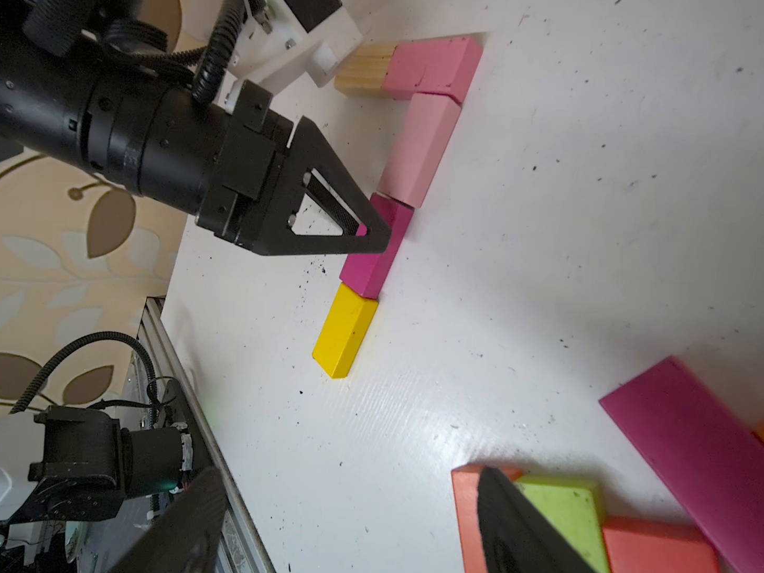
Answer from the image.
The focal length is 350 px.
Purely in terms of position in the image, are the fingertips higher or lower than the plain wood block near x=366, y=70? lower
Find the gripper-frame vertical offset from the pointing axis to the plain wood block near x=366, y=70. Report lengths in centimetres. 10.7 cm up
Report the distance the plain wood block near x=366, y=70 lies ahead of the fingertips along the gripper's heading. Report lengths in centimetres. about 23.1 cm
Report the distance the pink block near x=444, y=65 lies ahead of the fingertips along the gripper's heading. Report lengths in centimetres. about 17.4 cm
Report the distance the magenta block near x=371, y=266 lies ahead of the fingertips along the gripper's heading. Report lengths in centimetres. about 14.5 cm
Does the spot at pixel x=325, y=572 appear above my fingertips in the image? no
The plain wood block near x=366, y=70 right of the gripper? yes
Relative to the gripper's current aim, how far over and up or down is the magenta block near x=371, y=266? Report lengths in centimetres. 1.4 cm to the right, 0.0 cm up
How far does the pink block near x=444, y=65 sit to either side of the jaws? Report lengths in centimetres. 5.5 cm to the right
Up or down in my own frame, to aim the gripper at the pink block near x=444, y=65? up
